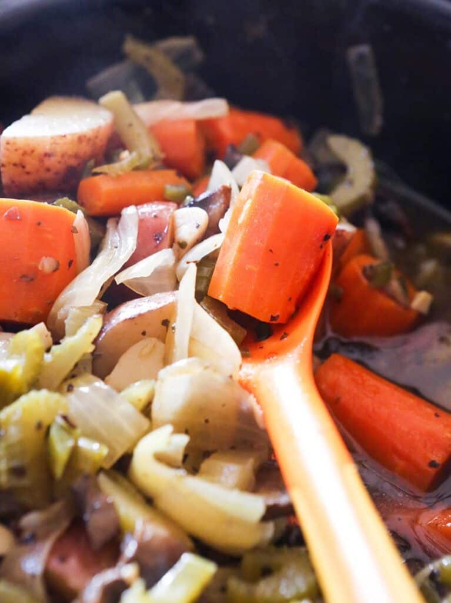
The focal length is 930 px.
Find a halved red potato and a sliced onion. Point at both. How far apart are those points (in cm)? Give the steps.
Halved red potato: pixel (131, 328), depth ≈ 26.0 cm
Sliced onion: pixel (97, 269), depth ≈ 27.7 cm
Difference in the image plane ≈ 2.1 cm
Depth difference = 27.7 - 26.0 = 1.7 cm
Total distance = √(difference in the image plane² + depth difference²) = √(2.1² + 1.7²) = 2.7 cm
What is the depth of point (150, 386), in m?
0.246
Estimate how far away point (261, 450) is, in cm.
25.2
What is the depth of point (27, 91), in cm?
33.3
